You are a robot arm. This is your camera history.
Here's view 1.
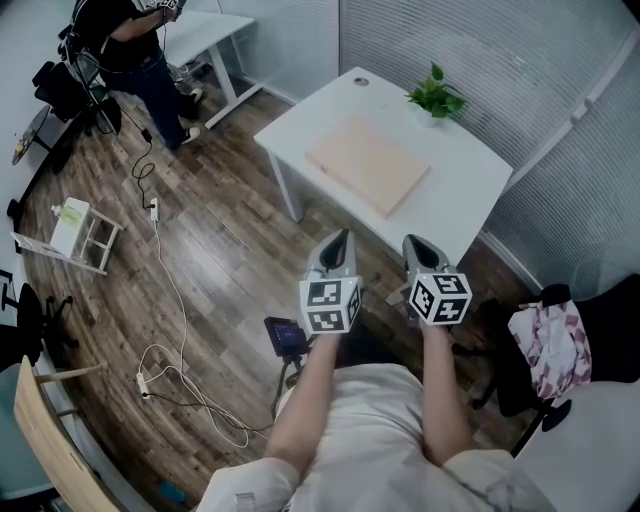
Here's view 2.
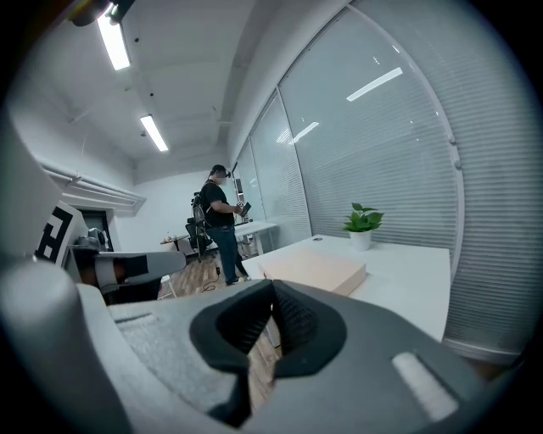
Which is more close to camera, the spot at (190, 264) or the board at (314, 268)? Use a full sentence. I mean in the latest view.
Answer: Of the spot at (190, 264) and the board at (314, 268), the one in front from the camera's view is the board at (314, 268).
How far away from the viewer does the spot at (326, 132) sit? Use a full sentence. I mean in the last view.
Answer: The z-distance from the camera to the spot at (326, 132) is 0.84 metres.
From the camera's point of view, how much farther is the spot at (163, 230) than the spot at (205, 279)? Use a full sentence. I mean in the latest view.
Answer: Taking the spot at (205, 279) as the reference, the spot at (163, 230) is farther away by 1.13 metres.
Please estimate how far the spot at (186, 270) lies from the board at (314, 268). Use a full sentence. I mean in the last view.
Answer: The direct distance between the spot at (186, 270) and the board at (314, 268) works out to 3.29 metres.
